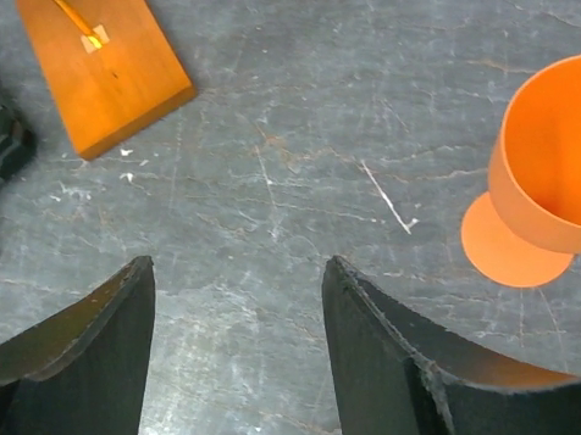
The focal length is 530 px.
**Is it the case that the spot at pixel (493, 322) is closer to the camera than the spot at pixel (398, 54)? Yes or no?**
Yes.

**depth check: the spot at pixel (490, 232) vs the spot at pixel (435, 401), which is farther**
The spot at pixel (490, 232).

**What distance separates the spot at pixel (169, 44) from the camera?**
0.466 meters.

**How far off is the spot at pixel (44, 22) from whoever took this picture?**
0.503 meters.

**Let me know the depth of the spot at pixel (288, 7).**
0.480 meters.

